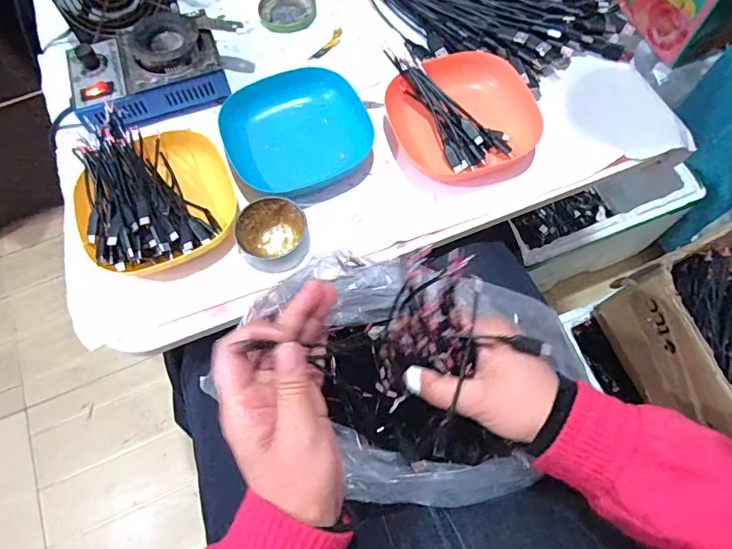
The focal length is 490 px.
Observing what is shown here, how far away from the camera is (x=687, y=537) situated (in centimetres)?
27.7

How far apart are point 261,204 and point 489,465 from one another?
287mm

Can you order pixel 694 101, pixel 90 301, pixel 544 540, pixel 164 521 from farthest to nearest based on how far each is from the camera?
pixel 164 521 > pixel 694 101 > pixel 90 301 > pixel 544 540

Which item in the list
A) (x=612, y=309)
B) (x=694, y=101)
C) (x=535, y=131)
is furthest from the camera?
(x=694, y=101)

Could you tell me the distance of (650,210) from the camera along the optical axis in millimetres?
782

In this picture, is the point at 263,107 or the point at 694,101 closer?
the point at 263,107

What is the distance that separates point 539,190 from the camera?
0.46m

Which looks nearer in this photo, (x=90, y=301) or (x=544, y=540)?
(x=544, y=540)

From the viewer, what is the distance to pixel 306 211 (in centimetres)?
45.6

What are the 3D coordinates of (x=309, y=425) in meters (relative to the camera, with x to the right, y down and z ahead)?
(-0.033, 0.089, 0.286)

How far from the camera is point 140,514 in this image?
2.805 ft

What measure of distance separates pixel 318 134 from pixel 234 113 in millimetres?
87

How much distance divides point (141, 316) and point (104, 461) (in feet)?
1.96

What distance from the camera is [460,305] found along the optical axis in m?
0.33

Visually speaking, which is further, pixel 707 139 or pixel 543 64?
pixel 707 139

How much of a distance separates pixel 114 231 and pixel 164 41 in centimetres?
21.0

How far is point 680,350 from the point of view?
0.54m

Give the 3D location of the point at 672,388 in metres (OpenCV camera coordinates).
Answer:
(0.358, 0.133, 0.567)

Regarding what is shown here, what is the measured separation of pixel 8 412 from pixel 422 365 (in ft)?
3.04

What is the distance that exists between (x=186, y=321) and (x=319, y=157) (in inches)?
7.87

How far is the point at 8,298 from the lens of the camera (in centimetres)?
101.7

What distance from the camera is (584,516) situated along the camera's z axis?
0.35m

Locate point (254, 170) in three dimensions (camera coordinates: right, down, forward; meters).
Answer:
(-0.109, -0.102, 0.475)
